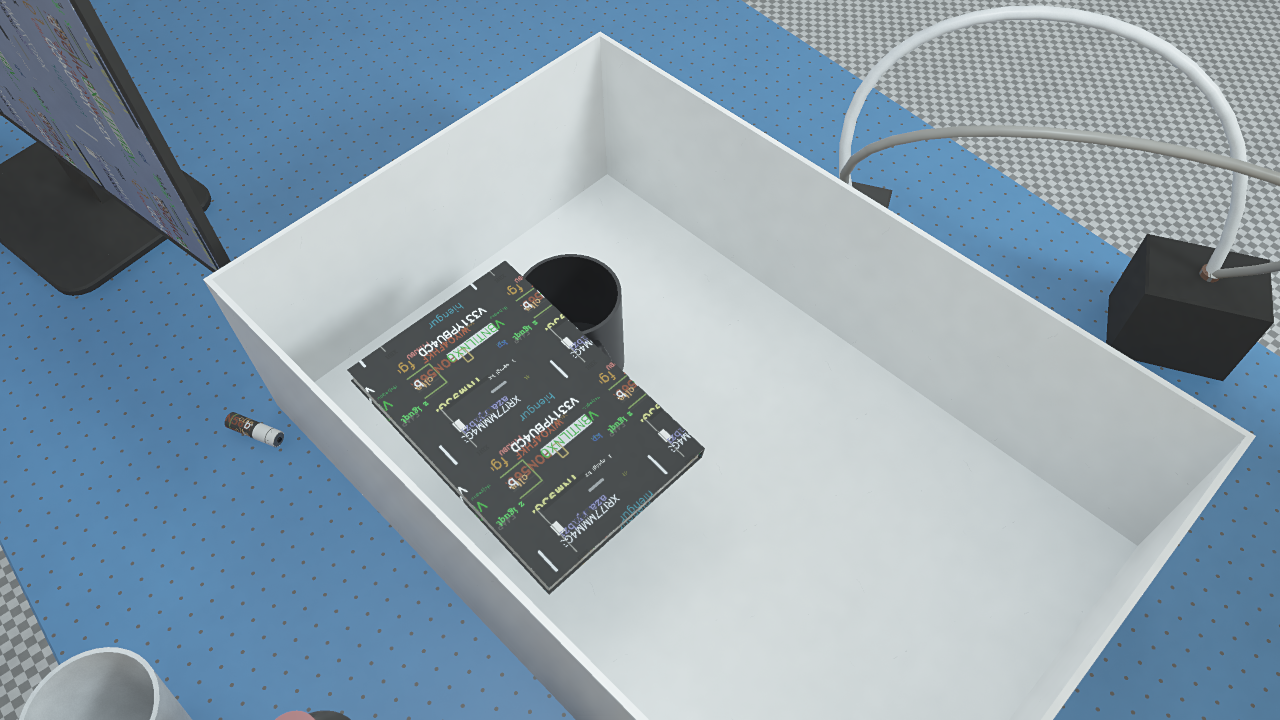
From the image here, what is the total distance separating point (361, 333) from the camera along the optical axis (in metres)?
0.854

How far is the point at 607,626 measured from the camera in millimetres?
717

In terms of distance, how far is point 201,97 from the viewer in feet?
3.520

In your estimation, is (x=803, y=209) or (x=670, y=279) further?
(x=670, y=279)

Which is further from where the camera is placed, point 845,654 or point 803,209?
point 803,209

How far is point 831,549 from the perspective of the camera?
0.750 meters

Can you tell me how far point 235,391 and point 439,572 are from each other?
26.8 cm

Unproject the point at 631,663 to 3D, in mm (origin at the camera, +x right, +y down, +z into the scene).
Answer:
(-6, 221, 701)

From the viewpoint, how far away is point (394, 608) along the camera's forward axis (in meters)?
0.730

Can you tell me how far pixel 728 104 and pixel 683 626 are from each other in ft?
1.938

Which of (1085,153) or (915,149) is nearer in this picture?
(915,149)

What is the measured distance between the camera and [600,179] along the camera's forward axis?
38.88 inches

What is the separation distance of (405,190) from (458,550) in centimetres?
32.8

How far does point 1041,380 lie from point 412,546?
19.50 inches

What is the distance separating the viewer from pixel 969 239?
939mm

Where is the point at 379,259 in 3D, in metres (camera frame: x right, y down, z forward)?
(-0.221, -0.085, 0.815)

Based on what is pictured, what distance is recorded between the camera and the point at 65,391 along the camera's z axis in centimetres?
84.7

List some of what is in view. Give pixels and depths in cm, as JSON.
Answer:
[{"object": "book", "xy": [526, 422], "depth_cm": 69.1}]
